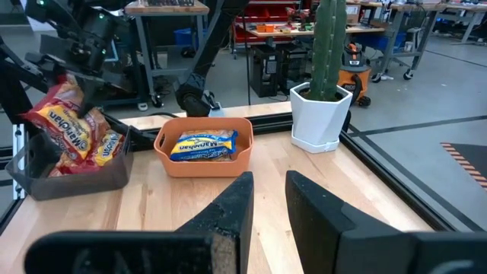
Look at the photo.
To be in line with the blue-and-yellow packet at (x=208, y=144), the fingertips should slide 3.3 inches to the left.
The gap between the jaw tips and the orange bin at (x=230, y=168) is about 15.7 inches.
The axial distance from the jaws to the blue-and-yellow packet at (x=208, y=144) is 14.4 inches.
